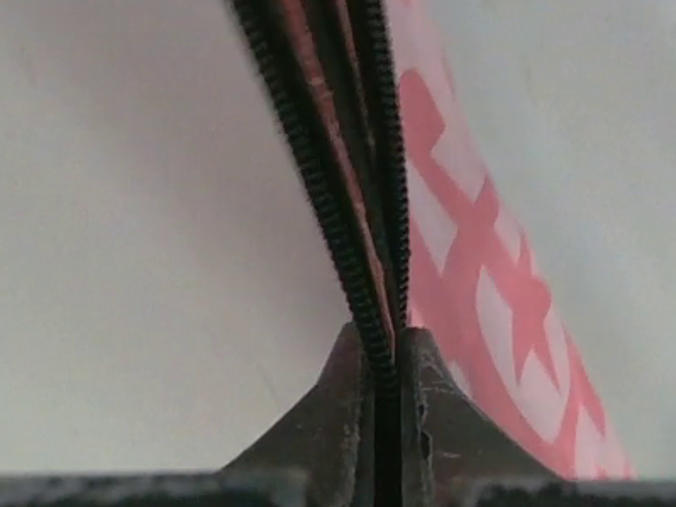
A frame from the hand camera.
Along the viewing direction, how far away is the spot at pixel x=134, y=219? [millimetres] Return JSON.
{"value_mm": 268}
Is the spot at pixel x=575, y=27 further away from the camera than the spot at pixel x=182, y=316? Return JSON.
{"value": true}
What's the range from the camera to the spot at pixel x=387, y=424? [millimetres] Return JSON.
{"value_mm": 94}
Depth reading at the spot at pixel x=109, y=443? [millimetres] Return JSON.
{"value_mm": 263}
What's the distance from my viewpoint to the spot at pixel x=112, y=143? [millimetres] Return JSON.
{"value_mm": 265}
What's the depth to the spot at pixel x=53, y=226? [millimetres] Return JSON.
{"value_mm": 255}
